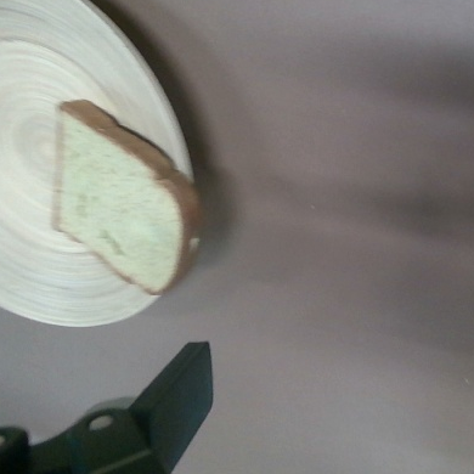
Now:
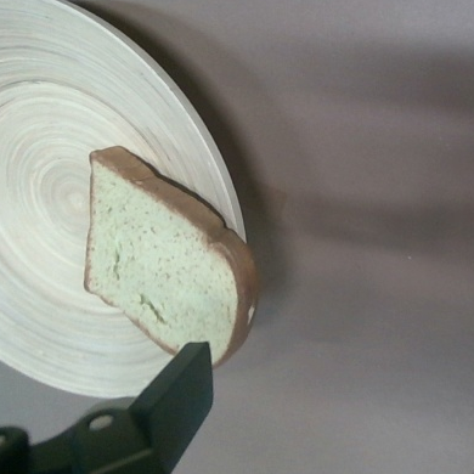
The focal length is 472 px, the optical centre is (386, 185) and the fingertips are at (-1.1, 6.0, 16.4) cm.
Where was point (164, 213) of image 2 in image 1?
[122, 155]
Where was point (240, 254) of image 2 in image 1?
[185, 190]
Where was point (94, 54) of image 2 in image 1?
[61, 15]
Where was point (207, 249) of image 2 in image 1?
[157, 185]
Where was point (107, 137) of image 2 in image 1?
[73, 91]
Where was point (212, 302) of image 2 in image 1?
[161, 232]
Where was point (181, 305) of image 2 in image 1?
[136, 237]
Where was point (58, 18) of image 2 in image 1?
out of view
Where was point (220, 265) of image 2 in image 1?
[167, 199]
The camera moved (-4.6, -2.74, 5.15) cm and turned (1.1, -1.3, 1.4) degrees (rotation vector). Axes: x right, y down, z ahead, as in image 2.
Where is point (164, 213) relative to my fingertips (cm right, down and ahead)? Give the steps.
Match in image 1: (122, 155)
Lens distortion: small
Without the rotation = (122, 155) rotated by (-1.1, 1.3, -1.4) degrees = (136, 171)
Disparity in y = 171 − 213 = -42 px
Pixels from centre = 171 − 185 = -14 px
Depth = (focal length × move down − pixels from centre × move ahead) ÷ disparity = (472 × (-2.74) − (-14) × 5.15) ÷ (-42) = (-1293.28 − (-72.1)) ÷ (-42) = -1221.18 ÷ (-42) = 29.1 cm
Right of the camera = (x − centre x) × depth ÷ focal length = (164 − 386) × 29.1 ÷ 472 = -13.7 cm
Down from the camera = (y − centre y) × depth ÷ focal length = (213 − 185) × 29.1 ÷ 472 = 1.7 cm
From the fingertips = (right, down, depth) − fingertips = (-13.7, 1.7, 29.1) − (-1.1, 6.0, 16.4) = (-12.6, -4.3, 12.7) cm
Between the fingers? no
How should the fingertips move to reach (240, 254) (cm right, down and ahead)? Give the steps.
Match in image 1: (185, 190)
Lens distortion: small
Without the rotation = (185, 190) rotated by (-1.1, 1.3, -1.4) degrees = (198, 204)
Disparity in y = 204 − 254 = -50 px
Pixels from centre = 204 − 185 = 19 px
Depth = (focal length × move down − pixels from centre × move ahead) ÷ disparity = (472 × (-2.74) − 19 × 5.15) ÷ (-50) = (-1293.28 − 97.85) ÷ (-50) = -1391.13 ÷ (-50) = 27.8 cm
Right of the camera = (x − centre x) × depth ÷ focal length = (240 − 386) × 27.8 ÷ 472 = -8.6 cm
Down from the camera = (y − centre y) × depth ÷ focal length = (254 − 185) × 27.8 ÷ 472 = 4.1 cm
From the fingertips = (right, down, depth) − fingertips = (-8.6, 4.1, 27.8) − (-1.1, 6.0, 16.4) = (-7.5, -1.9, 11.4) cm
Between the fingers? no
